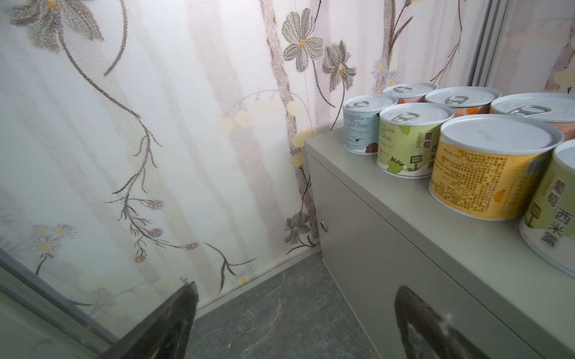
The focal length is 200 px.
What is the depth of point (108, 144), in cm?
33.6
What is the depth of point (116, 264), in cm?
41.3
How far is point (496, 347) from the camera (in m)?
0.14
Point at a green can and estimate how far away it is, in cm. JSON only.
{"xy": [410, 122], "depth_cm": 21.0}
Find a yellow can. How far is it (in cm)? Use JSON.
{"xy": [494, 150], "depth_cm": 14.6}
